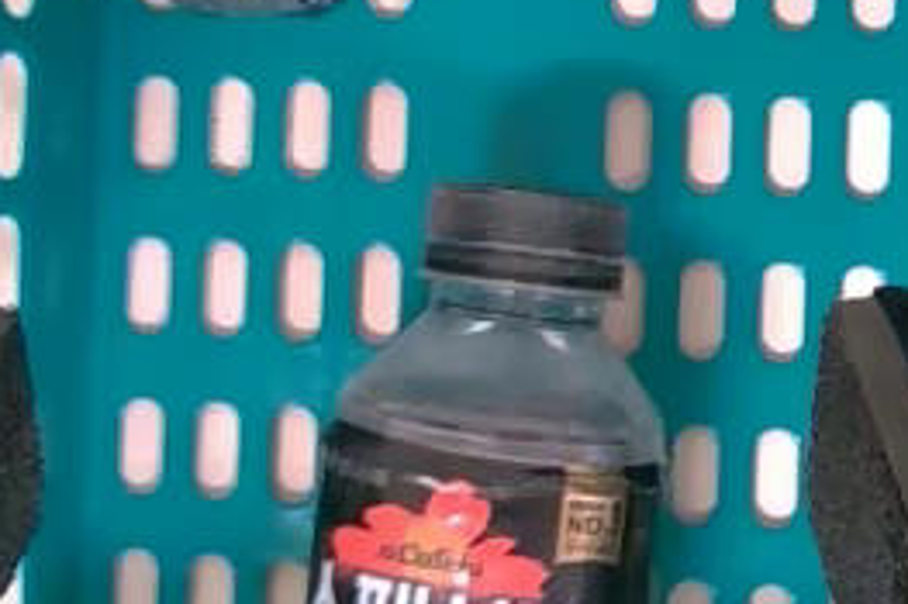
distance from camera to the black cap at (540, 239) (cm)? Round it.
25
